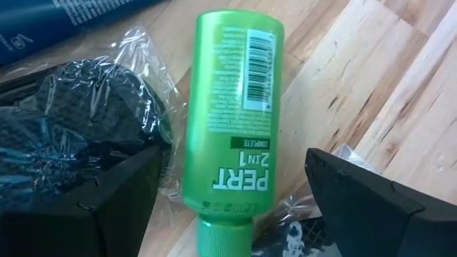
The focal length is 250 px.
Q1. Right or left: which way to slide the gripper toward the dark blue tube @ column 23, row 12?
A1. Left

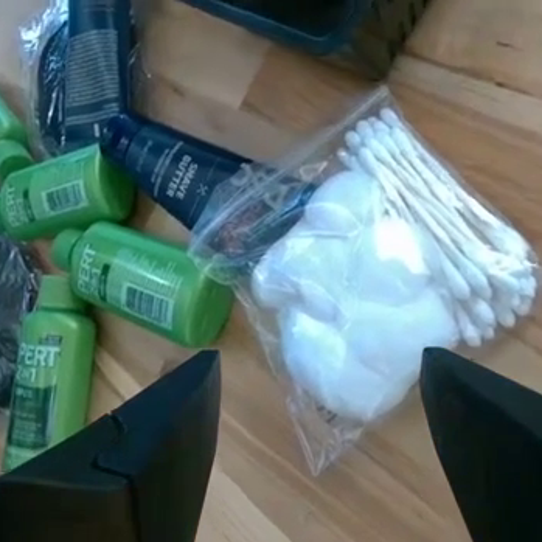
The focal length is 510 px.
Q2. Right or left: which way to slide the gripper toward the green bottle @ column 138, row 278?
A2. Left

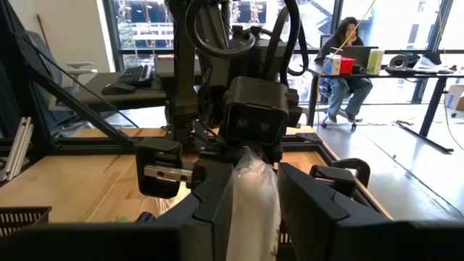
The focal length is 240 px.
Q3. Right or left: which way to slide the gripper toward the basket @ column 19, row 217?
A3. Left

